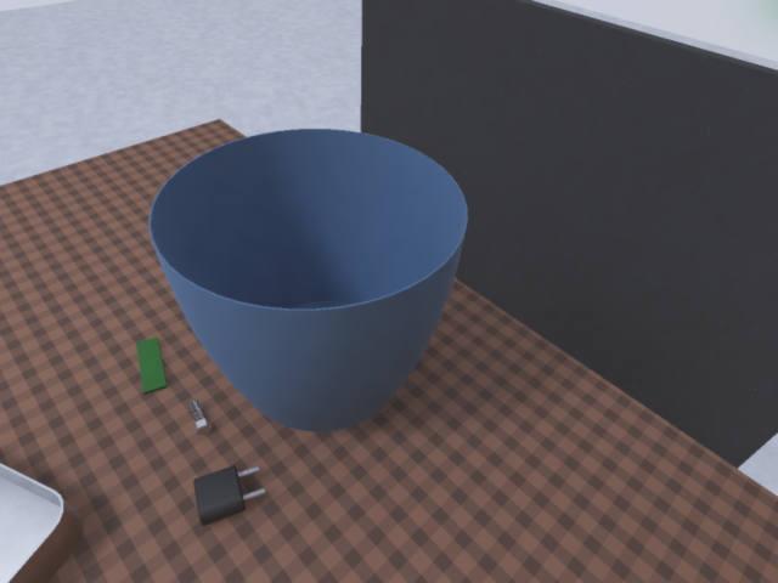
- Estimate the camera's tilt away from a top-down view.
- approximately 46°
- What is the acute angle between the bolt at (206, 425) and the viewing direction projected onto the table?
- approximately 33°
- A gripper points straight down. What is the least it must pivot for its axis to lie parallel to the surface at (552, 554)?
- approximately 90°
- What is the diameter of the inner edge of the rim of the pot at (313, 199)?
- approximately 22 cm
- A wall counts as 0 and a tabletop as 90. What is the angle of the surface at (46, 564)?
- approximately 0°
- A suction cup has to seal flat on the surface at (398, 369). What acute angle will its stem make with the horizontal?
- approximately 10°
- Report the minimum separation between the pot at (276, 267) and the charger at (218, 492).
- approximately 4 cm
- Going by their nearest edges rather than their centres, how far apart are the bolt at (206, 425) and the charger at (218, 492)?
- approximately 4 cm
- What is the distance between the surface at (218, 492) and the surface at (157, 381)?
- approximately 13 cm
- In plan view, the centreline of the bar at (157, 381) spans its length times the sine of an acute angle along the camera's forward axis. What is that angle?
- approximately 65°
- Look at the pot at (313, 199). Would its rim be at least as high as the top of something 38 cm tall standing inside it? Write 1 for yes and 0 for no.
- 0
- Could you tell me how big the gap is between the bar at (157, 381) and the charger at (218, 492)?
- approximately 10 cm
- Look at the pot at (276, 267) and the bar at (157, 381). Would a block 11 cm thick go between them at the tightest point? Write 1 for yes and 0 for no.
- 0
